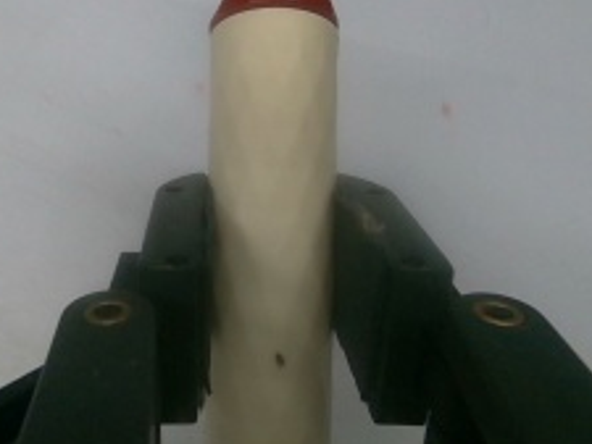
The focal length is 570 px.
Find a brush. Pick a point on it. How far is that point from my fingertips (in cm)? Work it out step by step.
Where the fingertips would meet: pixel (267, 251), depth ≈ 11.2 cm
Brush: pixel (272, 237), depth ≈ 9.6 cm
Forward = object depth - fingertip depth = 9.6 - 11.2 = -1.6 cm
Right of the fingertips ≈ -0.1 cm
Down from the fingertips ≈ -0.3 cm
Straight-line distance = √(forward² + right² + down²) = √((-1.6)² + (-0.1)² + (-0.3)²) = 1.6 cm
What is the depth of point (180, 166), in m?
0.17
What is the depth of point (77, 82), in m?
0.19
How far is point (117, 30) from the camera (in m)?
0.20
